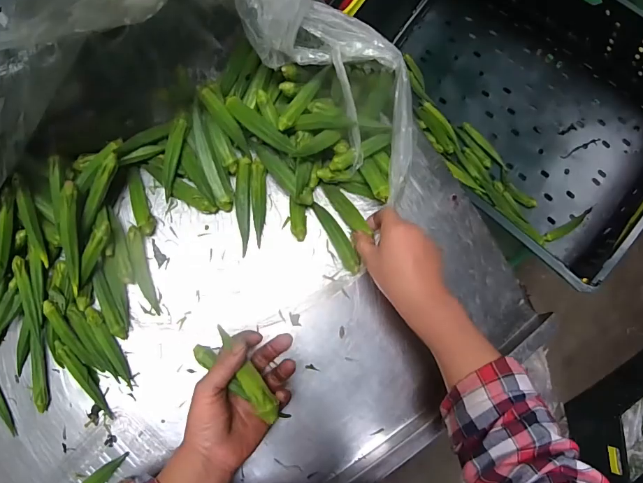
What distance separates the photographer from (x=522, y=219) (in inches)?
29.24

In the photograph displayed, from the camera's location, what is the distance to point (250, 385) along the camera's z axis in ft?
1.168

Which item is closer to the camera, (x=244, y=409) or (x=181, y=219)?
(x=244, y=409)

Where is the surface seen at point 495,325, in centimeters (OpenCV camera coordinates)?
(21.4, 10.2, 49.3)

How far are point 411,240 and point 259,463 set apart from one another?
0.286 m

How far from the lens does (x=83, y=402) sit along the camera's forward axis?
0.398 metres

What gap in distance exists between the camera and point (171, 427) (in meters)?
0.411

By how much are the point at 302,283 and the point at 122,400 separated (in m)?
0.238

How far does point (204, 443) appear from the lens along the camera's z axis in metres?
0.329

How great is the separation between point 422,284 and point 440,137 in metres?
0.513

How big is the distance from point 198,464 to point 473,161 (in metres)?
0.712

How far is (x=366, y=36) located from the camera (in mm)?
391

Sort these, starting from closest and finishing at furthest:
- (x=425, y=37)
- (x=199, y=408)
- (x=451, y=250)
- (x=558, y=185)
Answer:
(x=199, y=408) → (x=451, y=250) → (x=558, y=185) → (x=425, y=37)

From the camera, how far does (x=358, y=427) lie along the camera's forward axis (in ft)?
1.445

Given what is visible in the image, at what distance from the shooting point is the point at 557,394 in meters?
1.271

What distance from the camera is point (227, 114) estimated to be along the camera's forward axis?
45.4 centimetres

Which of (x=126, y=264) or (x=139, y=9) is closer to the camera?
(x=139, y=9)

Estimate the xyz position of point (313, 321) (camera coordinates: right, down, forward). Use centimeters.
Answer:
(-0.9, 8.6, 45.7)

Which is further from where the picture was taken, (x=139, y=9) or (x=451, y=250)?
(x=451, y=250)

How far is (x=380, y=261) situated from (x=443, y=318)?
0.083m

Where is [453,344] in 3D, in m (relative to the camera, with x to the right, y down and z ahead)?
(0.116, 0.091, 0.361)

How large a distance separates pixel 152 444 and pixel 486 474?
0.337 metres

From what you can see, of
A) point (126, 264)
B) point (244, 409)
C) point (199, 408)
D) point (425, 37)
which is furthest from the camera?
point (425, 37)
